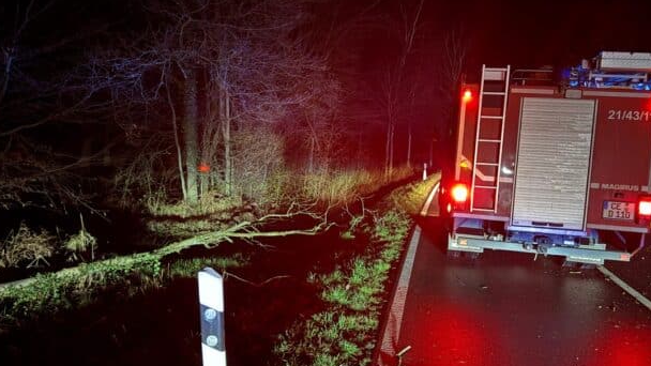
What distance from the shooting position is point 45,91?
22.4 feet

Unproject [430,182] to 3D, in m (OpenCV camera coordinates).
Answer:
(5.24, -0.03, 20.63)

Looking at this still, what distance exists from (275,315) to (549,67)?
611 cm

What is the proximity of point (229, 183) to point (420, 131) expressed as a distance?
34.5m

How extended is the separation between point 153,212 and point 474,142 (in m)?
7.68

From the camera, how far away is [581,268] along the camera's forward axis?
7.30m

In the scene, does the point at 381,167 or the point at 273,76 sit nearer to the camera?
the point at 273,76

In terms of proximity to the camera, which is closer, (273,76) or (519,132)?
(519,132)

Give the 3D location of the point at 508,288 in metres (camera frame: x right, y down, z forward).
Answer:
(2.78, 1.60, 6.31)

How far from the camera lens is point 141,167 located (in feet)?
36.9

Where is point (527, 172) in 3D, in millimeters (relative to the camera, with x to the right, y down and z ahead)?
(3226, -162, 6614)

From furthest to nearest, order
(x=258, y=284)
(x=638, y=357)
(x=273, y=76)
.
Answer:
(x=273, y=76) → (x=258, y=284) → (x=638, y=357)

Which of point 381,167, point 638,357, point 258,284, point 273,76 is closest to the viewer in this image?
point 638,357

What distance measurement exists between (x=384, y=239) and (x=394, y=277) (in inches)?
92.3

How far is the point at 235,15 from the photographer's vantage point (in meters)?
9.44

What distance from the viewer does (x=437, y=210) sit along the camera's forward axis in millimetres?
12745

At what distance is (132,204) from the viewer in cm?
1031

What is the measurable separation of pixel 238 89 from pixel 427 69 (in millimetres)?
21285

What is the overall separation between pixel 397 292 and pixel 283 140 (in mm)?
8775

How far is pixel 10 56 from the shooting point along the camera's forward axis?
6.07 metres

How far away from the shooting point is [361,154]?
22404mm

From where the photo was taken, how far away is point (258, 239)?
9.15 meters

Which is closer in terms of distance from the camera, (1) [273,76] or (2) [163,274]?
(2) [163,274]
